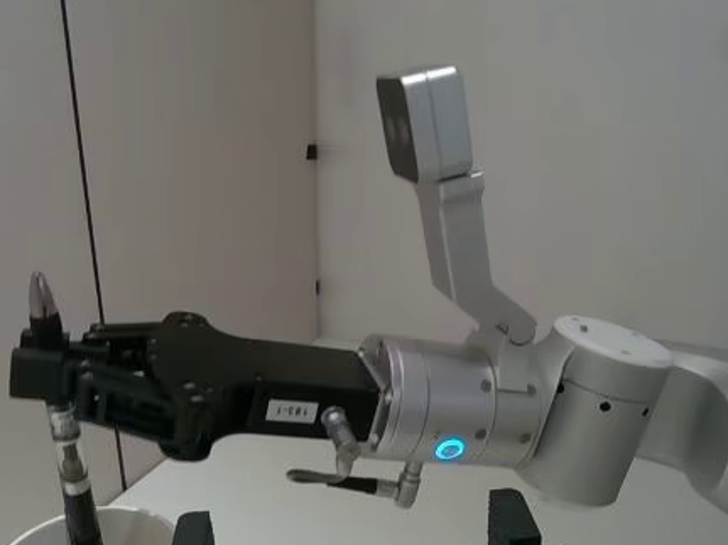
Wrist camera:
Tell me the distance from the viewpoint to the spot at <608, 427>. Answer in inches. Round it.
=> 12
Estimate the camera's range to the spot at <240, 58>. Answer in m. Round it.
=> 0.67
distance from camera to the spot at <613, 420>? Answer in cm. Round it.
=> 29
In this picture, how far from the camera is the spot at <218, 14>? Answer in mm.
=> 630
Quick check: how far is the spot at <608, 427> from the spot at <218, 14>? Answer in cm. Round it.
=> 52
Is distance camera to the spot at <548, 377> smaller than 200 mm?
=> no
